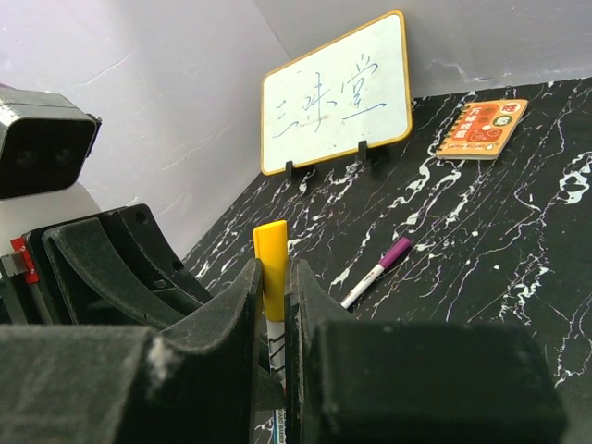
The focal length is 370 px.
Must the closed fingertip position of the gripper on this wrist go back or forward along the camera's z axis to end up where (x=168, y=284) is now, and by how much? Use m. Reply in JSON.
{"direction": "forward", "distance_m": 0.029}

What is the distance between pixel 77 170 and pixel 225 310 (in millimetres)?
139

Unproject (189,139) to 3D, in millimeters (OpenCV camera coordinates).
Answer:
(-211, -169, 714)

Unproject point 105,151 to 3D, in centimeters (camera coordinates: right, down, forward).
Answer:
(-33.6, -13.1, 63.6)

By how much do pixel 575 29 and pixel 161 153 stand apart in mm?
650

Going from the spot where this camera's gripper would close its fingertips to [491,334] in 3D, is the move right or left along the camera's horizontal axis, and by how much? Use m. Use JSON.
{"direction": "right", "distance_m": 0.026}

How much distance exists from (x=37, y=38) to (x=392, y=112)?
0.556 metres

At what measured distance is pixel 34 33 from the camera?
55.3 centimetres

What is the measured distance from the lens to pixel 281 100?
68.8 centimetres

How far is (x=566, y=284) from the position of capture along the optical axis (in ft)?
0.953

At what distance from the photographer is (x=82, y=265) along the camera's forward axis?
149 mm

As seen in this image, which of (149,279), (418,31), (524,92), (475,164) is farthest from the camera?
(418,31)

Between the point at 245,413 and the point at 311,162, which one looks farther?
the point at 311,162

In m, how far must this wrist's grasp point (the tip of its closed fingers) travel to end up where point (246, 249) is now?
0.461

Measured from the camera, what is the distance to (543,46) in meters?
0.461

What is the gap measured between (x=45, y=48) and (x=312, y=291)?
2.217 ft

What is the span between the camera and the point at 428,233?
40.8cm

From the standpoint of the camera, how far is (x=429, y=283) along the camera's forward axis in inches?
14.31

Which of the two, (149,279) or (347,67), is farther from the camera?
(347,67)

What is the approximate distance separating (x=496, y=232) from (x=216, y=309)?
348 mm

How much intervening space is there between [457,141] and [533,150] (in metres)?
0.091

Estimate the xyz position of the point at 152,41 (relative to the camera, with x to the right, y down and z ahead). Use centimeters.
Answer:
(-25.9, -33.0, 64.5)

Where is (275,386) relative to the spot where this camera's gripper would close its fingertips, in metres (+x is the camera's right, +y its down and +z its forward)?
(-0.001, 0.051, 0.004)

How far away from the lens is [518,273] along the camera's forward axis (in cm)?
31.9

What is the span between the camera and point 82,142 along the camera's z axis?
0.564ft

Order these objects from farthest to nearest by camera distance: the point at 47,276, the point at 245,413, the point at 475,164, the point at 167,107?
the point at 167,107
the point at 475,164
the point at 47,276
the point at 245,413

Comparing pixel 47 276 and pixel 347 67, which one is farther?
pixel 347 67
